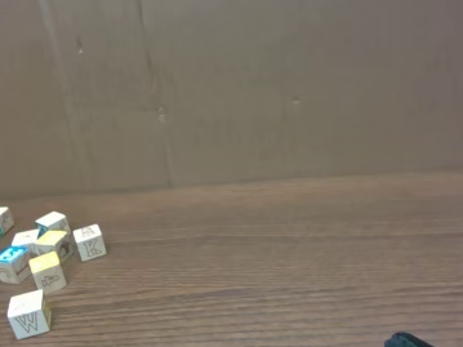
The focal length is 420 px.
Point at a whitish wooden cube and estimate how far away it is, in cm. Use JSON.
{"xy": [29, 311], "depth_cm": 38.0}
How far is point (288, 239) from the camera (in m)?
0.474
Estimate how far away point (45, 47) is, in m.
0.607
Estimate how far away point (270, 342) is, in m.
0.339
